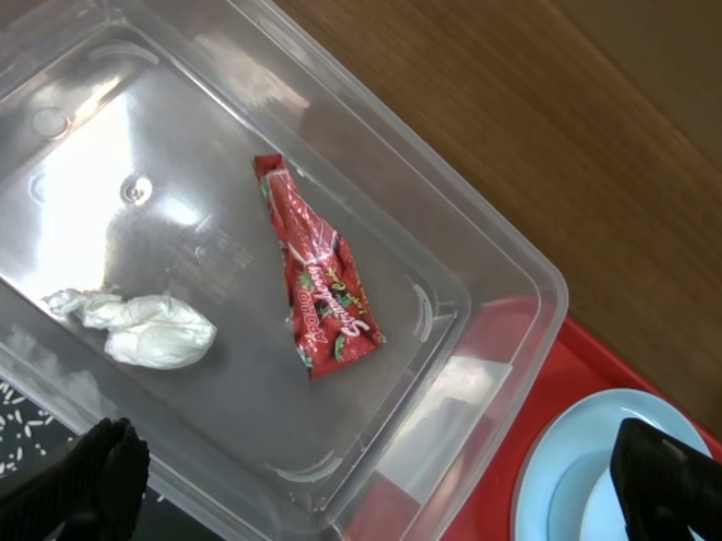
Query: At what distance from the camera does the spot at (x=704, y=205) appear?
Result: Around 0.429m.
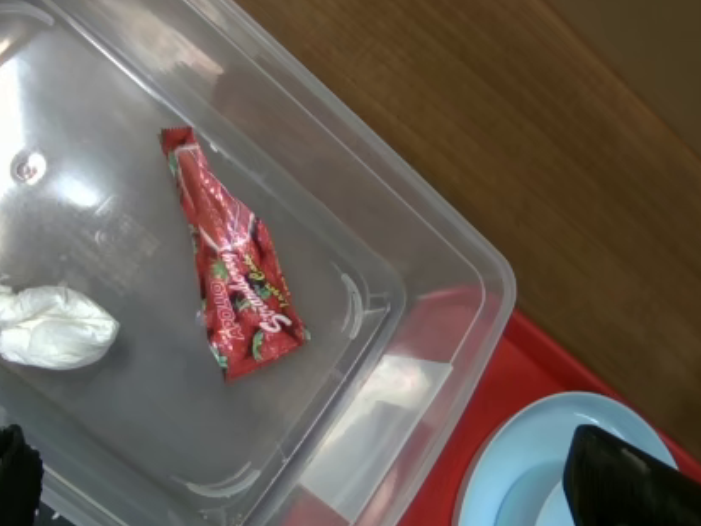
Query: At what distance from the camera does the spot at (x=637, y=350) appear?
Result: Around 0.423m.
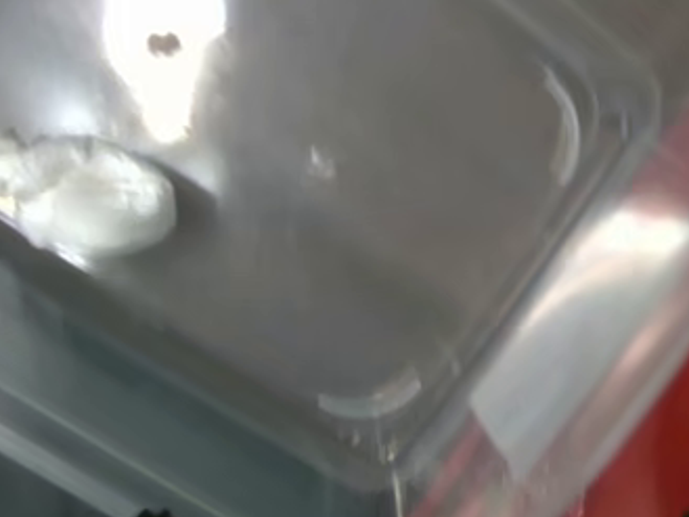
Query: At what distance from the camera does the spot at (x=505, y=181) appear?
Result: Around 0.245m.
